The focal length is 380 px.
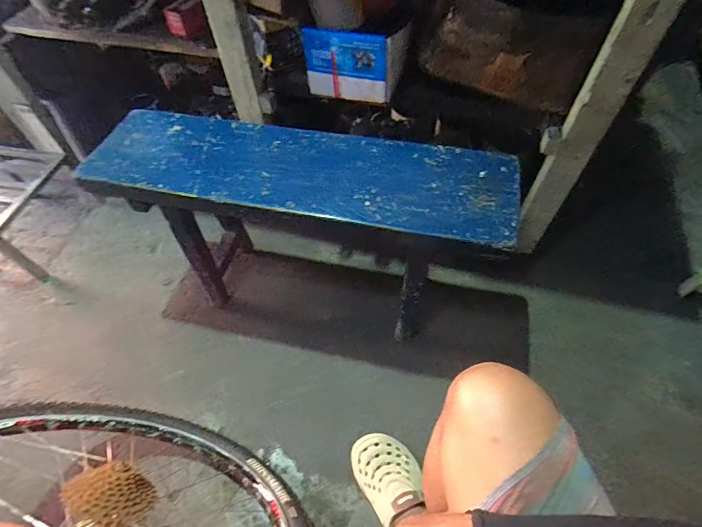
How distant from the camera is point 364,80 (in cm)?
79.5

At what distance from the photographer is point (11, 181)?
3.978 ft

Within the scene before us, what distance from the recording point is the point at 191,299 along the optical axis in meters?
1.084

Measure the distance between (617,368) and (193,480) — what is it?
1088 mm

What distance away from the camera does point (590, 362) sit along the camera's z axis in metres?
1.020

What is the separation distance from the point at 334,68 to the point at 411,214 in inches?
15.19

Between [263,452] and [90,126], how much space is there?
114.0cm

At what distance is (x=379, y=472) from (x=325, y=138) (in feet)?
2.284

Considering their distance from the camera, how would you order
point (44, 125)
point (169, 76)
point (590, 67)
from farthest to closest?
point (169, 76), point (44, 125), point (590, 67)

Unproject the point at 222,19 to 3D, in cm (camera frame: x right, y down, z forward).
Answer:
(-25.4, -48.2, 74.5)

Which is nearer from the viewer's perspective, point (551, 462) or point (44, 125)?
point (551, 462)

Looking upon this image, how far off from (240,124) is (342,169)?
0.849 feet

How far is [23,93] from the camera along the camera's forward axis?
3.546 feet

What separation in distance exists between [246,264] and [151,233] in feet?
1.128

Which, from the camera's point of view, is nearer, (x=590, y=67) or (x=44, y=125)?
(x=590, y=67)

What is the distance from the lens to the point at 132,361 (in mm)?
983

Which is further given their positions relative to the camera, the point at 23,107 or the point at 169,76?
the point at 169,76

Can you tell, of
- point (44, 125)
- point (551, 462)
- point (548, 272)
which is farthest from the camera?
point (44, 125)

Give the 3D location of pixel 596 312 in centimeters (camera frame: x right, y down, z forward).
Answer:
(66.0, 13.0, 101.3)

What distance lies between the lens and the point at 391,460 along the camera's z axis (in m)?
0.794

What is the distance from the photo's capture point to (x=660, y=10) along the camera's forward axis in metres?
0.543

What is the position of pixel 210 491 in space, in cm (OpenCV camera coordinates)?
(-30.3, 49.4, 81.7)

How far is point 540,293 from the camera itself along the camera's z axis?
1.043 metres
